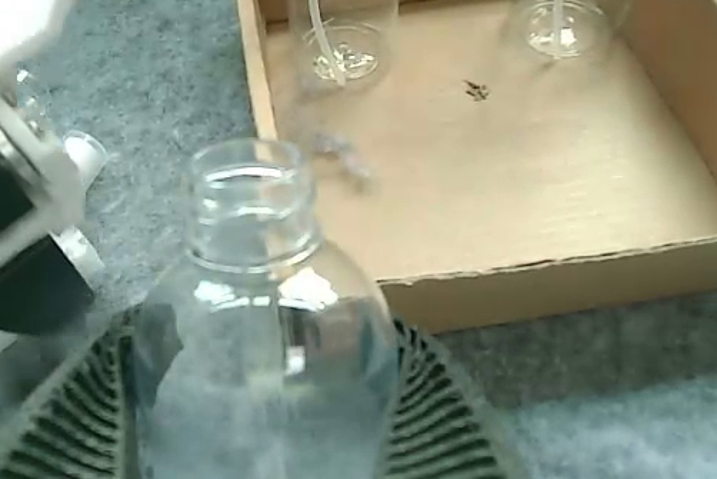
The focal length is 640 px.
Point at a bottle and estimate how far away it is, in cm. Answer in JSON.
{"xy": [266, 348], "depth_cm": 9.9}
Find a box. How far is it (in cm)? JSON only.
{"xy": [564, 192], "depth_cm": 21.4}
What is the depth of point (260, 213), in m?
0.097
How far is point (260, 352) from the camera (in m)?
0.099
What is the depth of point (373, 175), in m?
0.224
